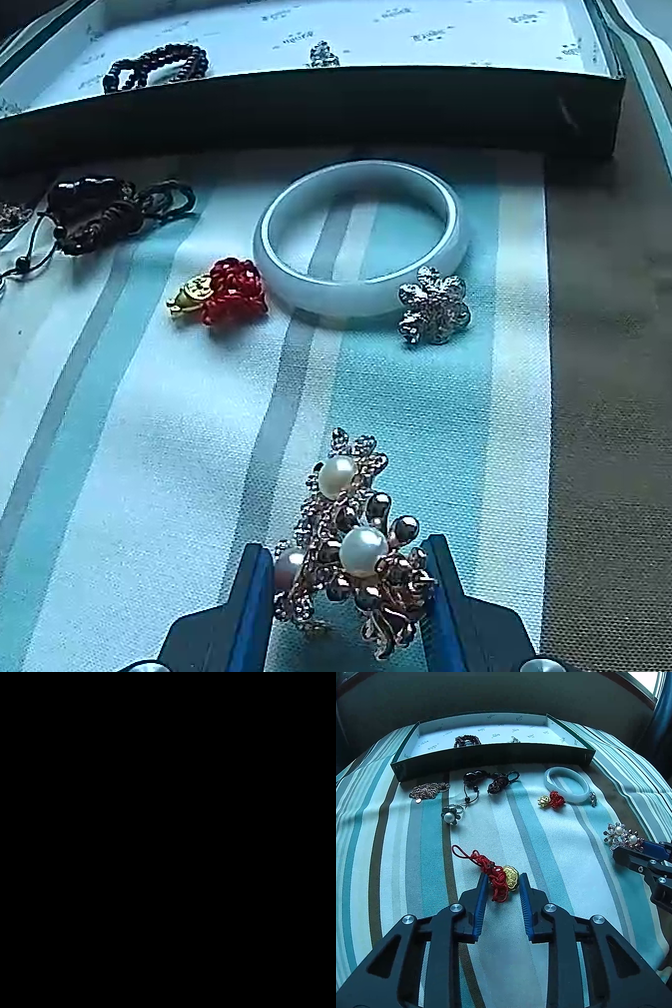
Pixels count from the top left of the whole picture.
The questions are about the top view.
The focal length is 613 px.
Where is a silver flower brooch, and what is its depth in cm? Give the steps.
Pixel: (436, 307)
Opposite edges: (427, 268), (437, 343)
Size in pixels = sqrt((437 - 427)**2 + (343 - 268)**2) = 76 px
True size ~ 2.1 cm
Depth = focal length * true size / size in pixels = 613 * 2.1 / 76 = 16.9 cm
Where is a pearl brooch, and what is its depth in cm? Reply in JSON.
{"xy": [355, 550], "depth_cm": 10.7}
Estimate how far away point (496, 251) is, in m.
0.184
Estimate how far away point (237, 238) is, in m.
0.204
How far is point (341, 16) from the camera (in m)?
0.306
